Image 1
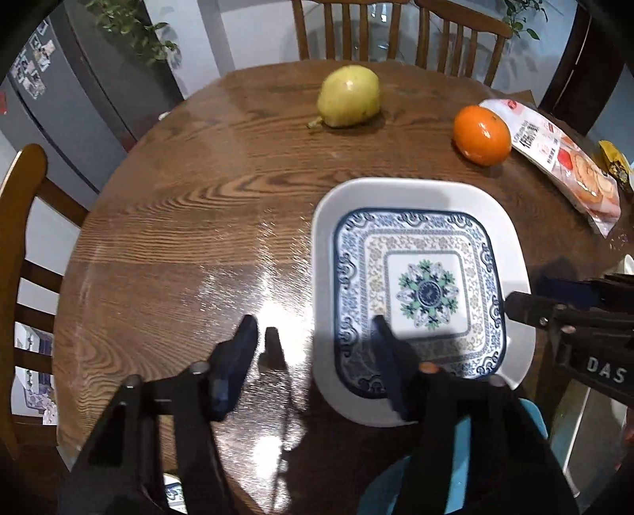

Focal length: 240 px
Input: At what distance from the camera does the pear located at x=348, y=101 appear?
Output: 169 millimeters
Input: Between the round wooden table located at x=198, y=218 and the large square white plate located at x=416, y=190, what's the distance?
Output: 166 millimeters
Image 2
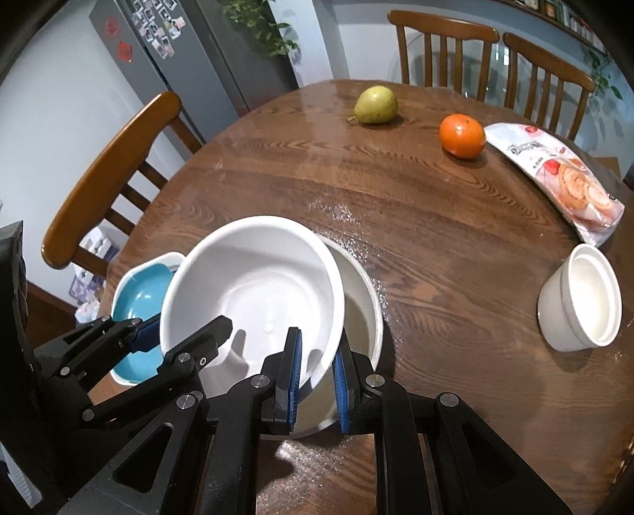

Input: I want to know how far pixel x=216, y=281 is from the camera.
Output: 162 millimeters
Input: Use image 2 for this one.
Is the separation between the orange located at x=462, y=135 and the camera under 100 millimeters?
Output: No
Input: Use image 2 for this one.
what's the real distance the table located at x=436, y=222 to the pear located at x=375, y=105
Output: 185 millimeters
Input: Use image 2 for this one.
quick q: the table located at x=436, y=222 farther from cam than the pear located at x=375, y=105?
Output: No
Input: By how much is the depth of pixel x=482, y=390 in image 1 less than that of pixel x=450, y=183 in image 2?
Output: 169 millimeters
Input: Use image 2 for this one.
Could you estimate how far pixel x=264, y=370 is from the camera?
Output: 88 millimeters
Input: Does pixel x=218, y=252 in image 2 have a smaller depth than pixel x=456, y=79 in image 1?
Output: Yes
